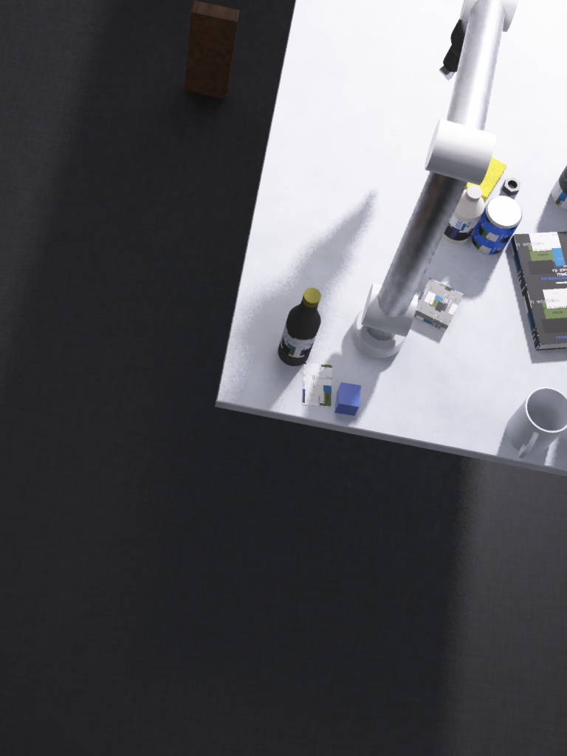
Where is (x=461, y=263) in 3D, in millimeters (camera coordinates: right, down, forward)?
(355, -228, 2362)

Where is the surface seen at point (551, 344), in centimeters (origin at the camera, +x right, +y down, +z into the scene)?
(52.1, -6.5, 229.2)

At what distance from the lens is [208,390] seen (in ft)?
10.47

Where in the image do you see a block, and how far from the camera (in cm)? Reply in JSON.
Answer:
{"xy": [348, 399], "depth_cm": 216.1}

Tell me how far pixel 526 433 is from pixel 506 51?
3.070 ft

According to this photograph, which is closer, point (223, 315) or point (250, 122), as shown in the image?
point (223, 315)

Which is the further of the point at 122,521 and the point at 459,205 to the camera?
the point at 122,521

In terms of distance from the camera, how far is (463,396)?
88.37 inches

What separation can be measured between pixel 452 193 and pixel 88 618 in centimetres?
158.6

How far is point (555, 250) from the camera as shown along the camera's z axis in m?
2.37

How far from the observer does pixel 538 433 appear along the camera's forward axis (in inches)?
83.61

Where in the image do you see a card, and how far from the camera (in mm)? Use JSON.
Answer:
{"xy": [317, 385], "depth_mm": 2212}

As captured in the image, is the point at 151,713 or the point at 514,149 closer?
the point at 514,149

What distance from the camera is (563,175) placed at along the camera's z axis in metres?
2.39

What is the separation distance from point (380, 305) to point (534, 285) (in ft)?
1.24

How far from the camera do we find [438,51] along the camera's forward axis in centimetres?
257.2

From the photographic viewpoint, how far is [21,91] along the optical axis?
3.50m

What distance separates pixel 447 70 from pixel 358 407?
66.3 cm

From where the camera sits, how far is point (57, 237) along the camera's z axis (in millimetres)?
3319
